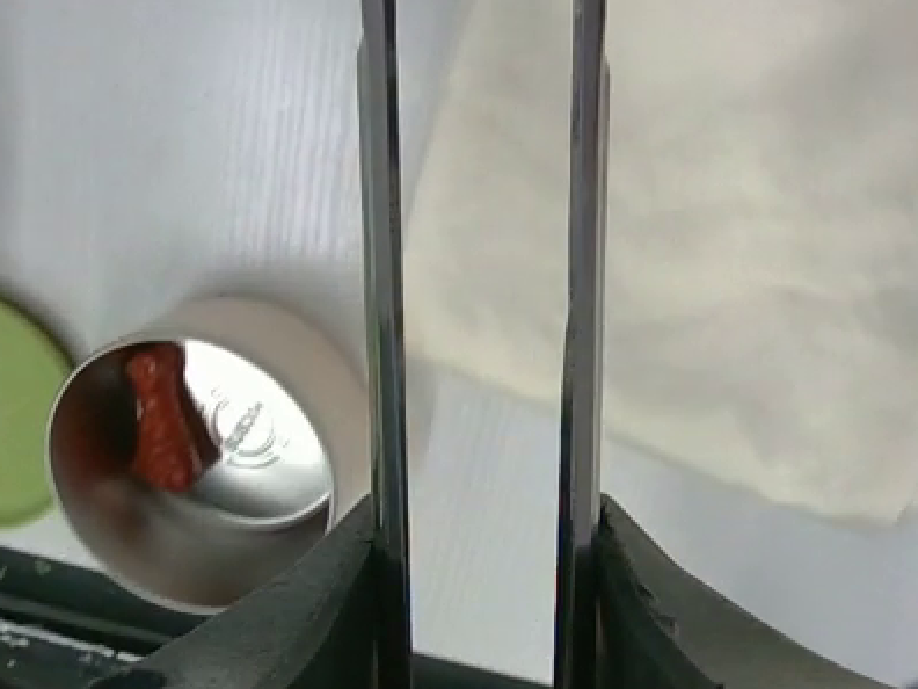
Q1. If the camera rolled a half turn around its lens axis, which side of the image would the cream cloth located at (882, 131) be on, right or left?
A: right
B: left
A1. B

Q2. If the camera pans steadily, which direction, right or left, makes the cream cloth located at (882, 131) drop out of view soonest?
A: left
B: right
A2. A

